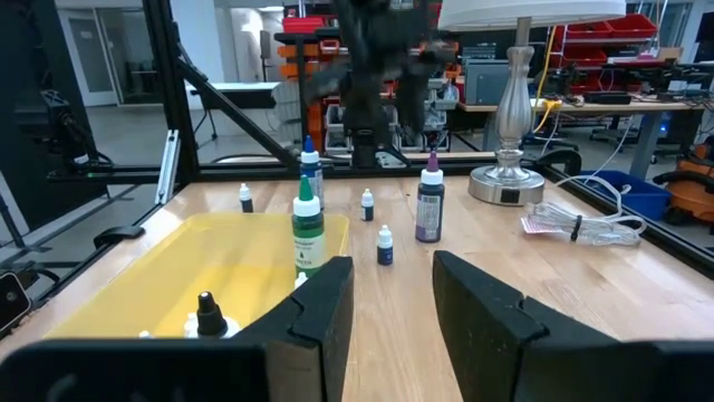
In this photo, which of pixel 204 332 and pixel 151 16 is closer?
pixel 204 332

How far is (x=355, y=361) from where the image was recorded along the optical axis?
0.972 feet

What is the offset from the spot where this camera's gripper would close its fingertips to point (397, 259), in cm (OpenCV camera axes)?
(3.7, 5.2, 33.7)

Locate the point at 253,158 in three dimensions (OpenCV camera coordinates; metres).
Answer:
(-0.239, -0.101, 0.818)

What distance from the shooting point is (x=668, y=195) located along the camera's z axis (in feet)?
7.389

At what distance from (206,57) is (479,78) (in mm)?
3740

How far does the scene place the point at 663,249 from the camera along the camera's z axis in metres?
0.454

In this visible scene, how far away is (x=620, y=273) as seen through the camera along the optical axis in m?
0.410

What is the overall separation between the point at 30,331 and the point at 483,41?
9.221 feet

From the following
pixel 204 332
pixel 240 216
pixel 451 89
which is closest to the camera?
pixel 204 332

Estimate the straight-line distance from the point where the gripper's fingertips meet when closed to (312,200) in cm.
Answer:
26.4

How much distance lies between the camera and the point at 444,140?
93.71 inches

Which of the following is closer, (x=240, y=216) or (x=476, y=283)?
(x=476, y=283)

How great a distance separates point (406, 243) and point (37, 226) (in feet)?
9.743

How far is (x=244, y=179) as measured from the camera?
2.416ft

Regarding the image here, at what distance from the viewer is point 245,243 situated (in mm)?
428

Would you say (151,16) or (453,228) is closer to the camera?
(453,228)

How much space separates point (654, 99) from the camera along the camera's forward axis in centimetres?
238.3

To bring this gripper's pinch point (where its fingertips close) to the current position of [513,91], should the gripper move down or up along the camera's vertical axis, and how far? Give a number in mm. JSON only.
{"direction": "up", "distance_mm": 196}

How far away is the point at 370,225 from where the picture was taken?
0.538 metres

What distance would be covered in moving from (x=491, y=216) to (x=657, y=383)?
55.2 centimetres

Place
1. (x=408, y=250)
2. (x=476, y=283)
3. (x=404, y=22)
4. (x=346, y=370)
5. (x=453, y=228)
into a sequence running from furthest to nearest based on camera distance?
(x=453, y=228)
(x=408, y=250)
(x=404, y=22)
(x=346, y=370)
(x=476, y=283)

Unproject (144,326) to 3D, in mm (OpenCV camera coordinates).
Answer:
(-191, 110, 318)

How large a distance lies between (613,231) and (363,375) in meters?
0.388

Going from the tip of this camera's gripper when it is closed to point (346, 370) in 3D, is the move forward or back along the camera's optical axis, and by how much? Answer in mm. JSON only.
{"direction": "forward", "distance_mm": 179}

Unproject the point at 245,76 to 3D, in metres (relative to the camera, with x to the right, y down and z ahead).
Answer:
(-1.471, -1.634, 4.666)

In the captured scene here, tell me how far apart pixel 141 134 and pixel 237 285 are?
13.713 feet
